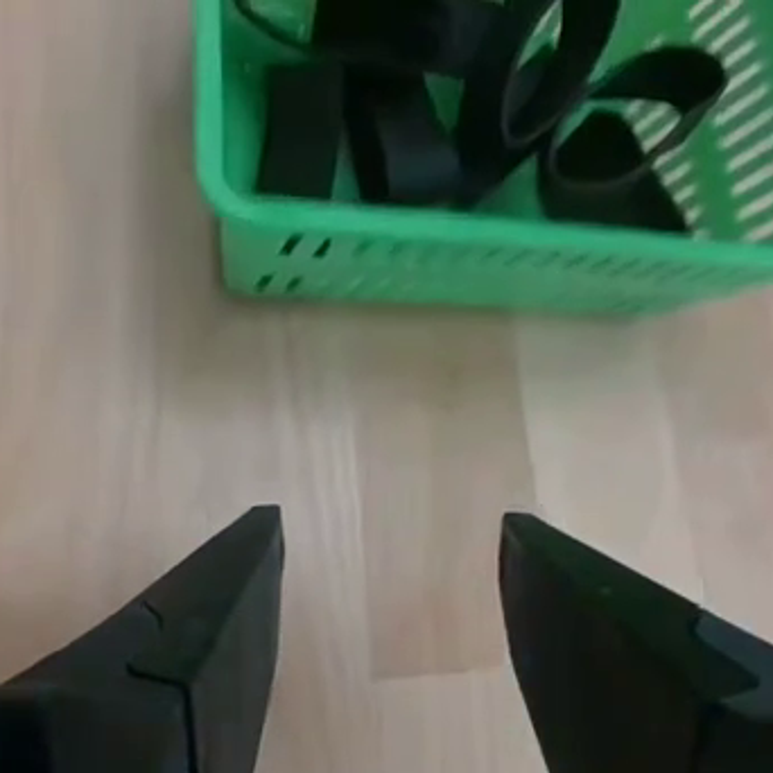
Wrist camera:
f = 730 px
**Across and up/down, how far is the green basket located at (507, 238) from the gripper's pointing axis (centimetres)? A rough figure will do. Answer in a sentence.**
In the tool frame, pointing the fingers straight at the green basket located at (507, 238) calls for a shift of 2 centimetres right and 4 centimetres up.

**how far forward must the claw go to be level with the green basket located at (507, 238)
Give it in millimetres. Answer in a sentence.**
The forward distance from the fingertips along the gripper's axis to the green basket located at (507, 238) is 40 millimetres.

